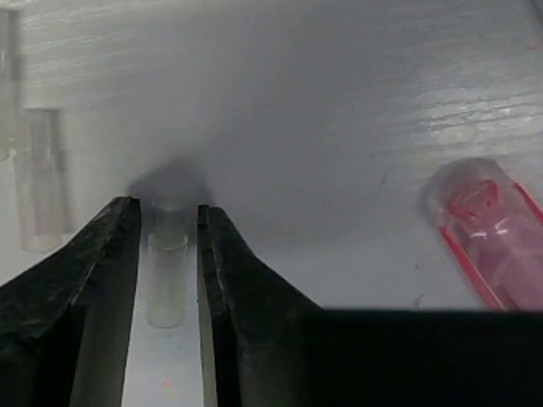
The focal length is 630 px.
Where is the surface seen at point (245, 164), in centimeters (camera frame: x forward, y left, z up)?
(14.5, 0.6, 0.9)

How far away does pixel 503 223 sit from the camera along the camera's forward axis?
14.8cm

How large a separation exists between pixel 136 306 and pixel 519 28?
11.0cm

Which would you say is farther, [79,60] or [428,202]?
[428,202]

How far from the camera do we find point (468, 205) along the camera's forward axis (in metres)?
0.147

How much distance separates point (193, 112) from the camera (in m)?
0.138

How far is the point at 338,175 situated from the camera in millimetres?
148

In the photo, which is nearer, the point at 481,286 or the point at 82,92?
the point at 82,92

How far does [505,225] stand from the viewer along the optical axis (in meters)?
0.149

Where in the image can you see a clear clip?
(165,271)

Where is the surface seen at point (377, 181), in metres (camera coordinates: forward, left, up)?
(0.149, -0.024, 0.005)

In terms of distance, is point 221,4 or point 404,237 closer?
point 221,4

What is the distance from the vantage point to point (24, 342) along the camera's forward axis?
6.8 centimetres

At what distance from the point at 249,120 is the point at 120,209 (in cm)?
3.4

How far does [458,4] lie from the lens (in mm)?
132

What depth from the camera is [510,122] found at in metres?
0.144

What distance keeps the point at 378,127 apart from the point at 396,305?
49 mm

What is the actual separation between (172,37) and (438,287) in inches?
3.53
